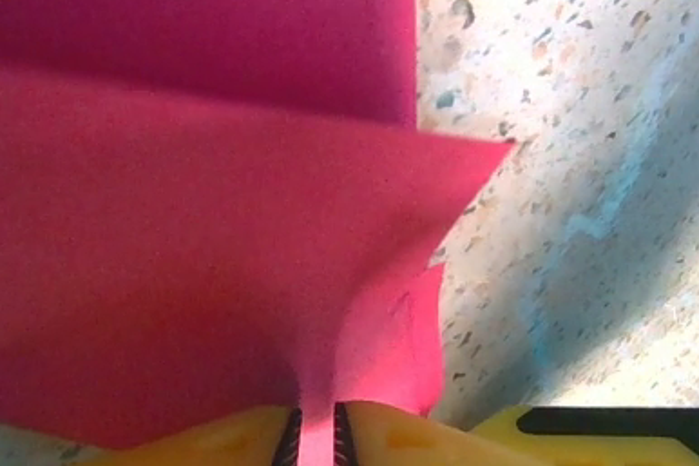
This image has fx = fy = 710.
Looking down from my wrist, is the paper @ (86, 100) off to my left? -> yep
